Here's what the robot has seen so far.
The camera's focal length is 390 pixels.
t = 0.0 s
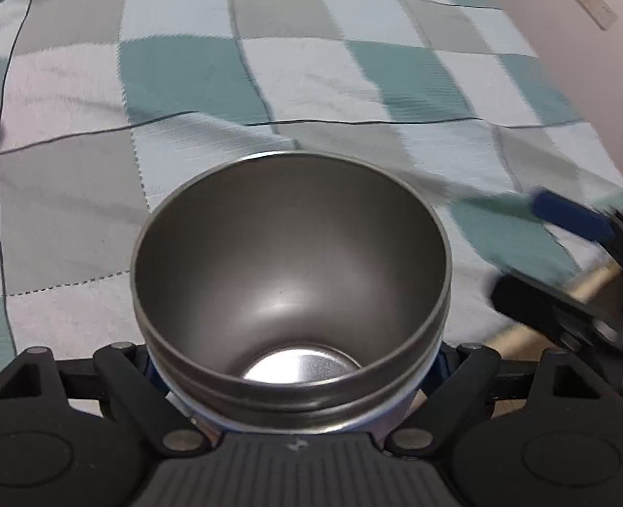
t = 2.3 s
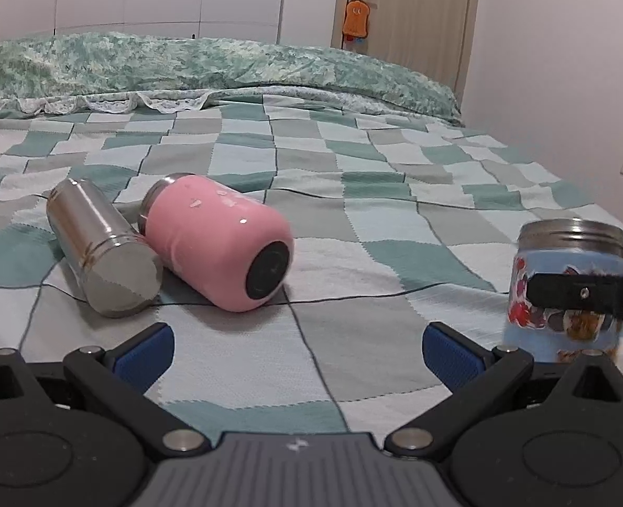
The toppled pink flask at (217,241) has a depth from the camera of 0.253 m.
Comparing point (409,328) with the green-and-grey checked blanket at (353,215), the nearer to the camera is point (409,328).
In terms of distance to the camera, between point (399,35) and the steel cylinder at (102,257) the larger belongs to point (399,35).
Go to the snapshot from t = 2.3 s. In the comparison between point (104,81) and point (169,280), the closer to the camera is point (169,280).
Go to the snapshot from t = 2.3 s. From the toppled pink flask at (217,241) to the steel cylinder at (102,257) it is 0.080 m.
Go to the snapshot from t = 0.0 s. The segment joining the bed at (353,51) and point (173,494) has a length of 0.347 m.
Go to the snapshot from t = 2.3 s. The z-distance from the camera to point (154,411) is 0.070 m.
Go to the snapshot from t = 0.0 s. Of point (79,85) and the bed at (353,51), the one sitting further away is the bed at (353,51).
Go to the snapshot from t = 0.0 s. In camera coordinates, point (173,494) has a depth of 0.048 m.
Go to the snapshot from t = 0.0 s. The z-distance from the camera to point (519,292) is 0.126 m.
